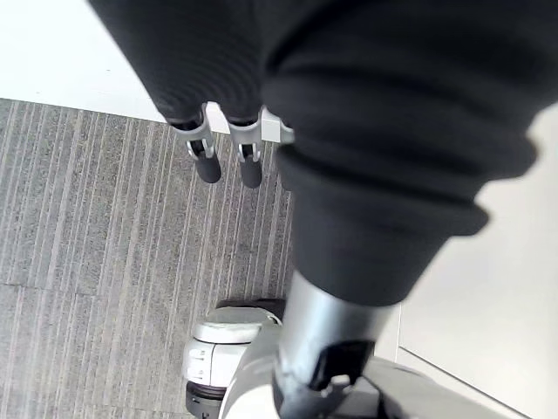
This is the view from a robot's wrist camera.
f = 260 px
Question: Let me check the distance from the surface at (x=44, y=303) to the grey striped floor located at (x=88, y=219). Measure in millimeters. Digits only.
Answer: 170

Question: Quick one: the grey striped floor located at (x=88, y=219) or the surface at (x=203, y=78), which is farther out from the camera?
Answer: grey striped floor located at (x=88, y=219)

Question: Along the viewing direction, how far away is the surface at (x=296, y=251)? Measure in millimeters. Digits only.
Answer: 77

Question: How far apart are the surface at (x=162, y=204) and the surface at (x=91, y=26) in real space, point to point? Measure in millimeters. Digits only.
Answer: 286

